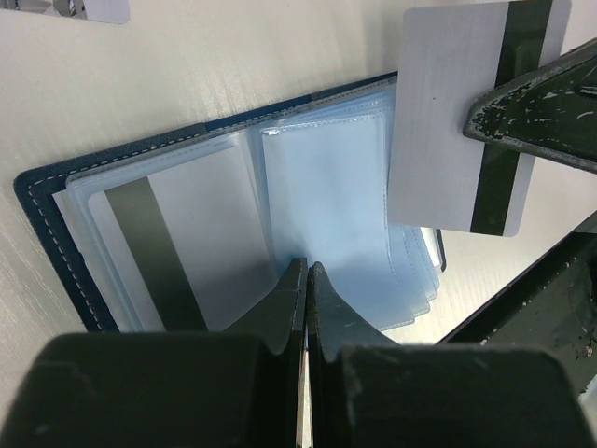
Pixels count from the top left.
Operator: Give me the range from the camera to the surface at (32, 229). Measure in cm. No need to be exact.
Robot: I'd say 11 cm.
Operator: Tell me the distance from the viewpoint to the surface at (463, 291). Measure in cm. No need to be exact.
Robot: Depth: 21 cm.
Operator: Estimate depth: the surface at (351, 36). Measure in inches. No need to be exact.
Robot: The camera is 6 in from the surface at (351, 36).
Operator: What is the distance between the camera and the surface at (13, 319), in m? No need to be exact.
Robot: It's roughly 0.11 m from the lens.
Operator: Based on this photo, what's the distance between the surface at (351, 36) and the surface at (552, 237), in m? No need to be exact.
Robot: Around 0.21 m.
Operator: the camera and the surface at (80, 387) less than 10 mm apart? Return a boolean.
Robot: False
